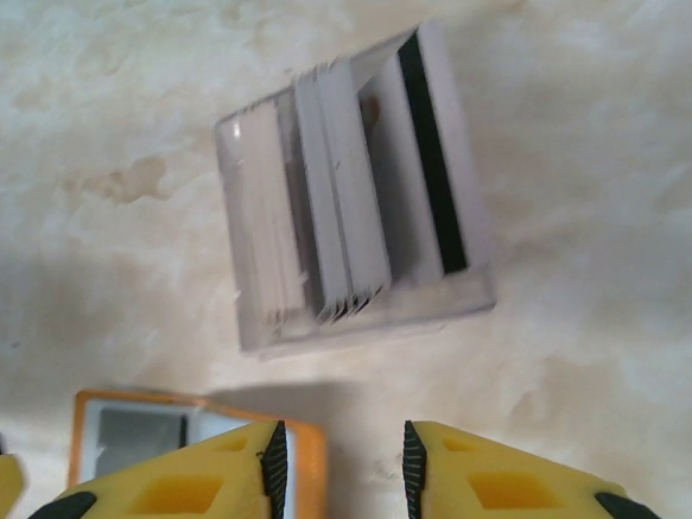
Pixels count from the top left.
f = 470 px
Q: What's the distance from my viewpoint to the spot at 642,75, in cm? Just the number.
A: 20.1
Q: What's the distance from my viewpoint to the spot at 648,165, in cm? Just the number.
A: 19.5
Q: What's the distance from my viewpoint to the spot at 287,241, in cm? Just the number.
A: 17.6
Q: What's the distance from my viewpoint to the spot at 151,356, in cm? Just the number.
A: 25.2
